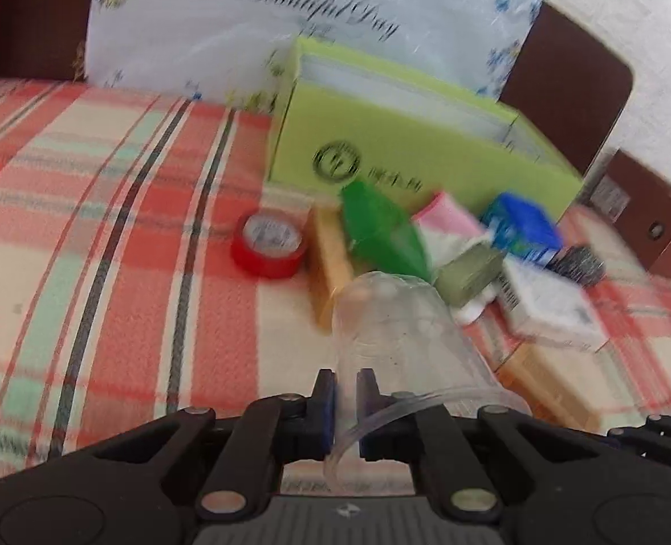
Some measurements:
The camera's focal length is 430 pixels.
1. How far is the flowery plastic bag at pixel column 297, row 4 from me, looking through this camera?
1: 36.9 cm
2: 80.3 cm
1
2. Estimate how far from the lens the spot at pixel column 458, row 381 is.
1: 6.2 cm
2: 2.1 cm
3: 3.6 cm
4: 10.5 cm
4
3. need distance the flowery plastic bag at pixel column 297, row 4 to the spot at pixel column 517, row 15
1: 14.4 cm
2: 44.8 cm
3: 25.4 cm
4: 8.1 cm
3
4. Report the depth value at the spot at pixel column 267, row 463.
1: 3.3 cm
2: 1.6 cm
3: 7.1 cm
3
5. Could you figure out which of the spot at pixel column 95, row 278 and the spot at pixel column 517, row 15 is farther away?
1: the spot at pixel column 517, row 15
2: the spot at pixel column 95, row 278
1
